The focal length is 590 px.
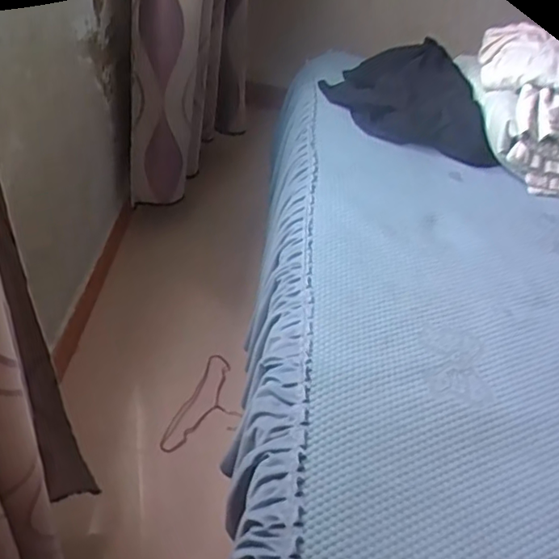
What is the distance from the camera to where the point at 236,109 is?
180.1 centimetres

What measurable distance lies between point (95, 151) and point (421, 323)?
0.85 meters

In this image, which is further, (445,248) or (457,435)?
(445,248)

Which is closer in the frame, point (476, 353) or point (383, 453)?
point (383, 453)

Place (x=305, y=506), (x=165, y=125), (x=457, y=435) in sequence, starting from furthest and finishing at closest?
(x=165, y=125) → (x=457, y=435) → (x=305, y=506)

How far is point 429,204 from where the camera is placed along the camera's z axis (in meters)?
1.08

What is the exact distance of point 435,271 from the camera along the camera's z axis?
3.153ft

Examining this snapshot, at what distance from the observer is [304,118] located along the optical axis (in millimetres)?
1303

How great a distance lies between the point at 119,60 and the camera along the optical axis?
4.331 ft

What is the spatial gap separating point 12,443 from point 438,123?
981 mm

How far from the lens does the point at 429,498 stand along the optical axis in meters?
0.69

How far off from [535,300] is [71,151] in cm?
91.7

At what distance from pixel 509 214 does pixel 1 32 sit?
2.894ft

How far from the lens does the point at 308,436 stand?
73.6 cm

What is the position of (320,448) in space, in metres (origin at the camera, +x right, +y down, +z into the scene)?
(0.050, 0.207, 0.726)

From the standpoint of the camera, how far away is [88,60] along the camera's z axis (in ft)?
3.86

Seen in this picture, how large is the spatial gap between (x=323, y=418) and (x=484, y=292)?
36.0 cm

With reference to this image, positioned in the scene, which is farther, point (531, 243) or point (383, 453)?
point (531, 243)

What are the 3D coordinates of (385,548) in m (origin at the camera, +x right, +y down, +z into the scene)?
(0.117, 0.295, 0.651)

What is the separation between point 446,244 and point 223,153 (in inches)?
36.52

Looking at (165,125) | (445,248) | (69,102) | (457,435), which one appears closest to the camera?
(457,435)

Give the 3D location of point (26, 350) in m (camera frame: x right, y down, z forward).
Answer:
(-0.297, 0.084, 0.696)

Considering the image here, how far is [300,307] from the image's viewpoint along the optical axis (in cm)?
89.7
